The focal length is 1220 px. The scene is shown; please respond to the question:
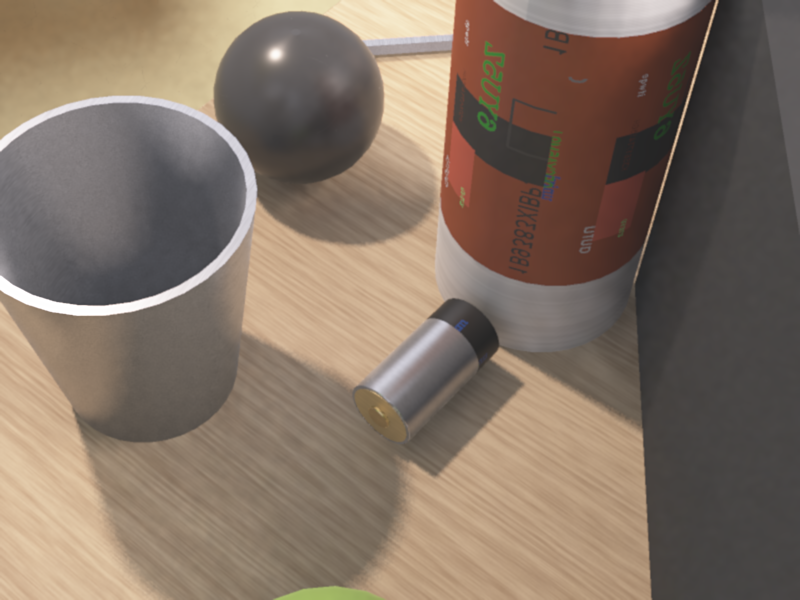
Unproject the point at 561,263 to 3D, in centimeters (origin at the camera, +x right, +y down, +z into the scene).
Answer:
(5.4, -1.2, 40.8)

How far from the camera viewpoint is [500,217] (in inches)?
15.68

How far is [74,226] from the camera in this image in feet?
1.366

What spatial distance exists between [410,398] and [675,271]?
0.315 ft

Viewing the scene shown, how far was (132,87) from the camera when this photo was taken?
1.754m

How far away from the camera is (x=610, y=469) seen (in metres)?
0.421

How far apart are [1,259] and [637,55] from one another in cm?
20.2

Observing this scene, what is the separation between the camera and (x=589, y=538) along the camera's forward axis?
405 mm

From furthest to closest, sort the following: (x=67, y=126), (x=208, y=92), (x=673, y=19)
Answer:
(x=208, y=92) > (x=67, y=126) > (x=673, y=19)

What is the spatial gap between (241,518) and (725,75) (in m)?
0.208

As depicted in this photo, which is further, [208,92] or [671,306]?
[208,92]

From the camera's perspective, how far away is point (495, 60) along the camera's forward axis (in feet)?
1.154

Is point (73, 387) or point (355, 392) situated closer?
point (73, 387)

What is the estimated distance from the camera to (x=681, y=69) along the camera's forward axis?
1.159 feet

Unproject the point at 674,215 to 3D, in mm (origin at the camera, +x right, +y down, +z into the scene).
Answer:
(90, -28, 402)

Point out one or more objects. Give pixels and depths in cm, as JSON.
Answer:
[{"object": "battery", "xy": [426, 370], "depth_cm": 41.3}]

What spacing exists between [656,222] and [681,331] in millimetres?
67

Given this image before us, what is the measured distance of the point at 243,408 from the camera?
43.2 centimetres
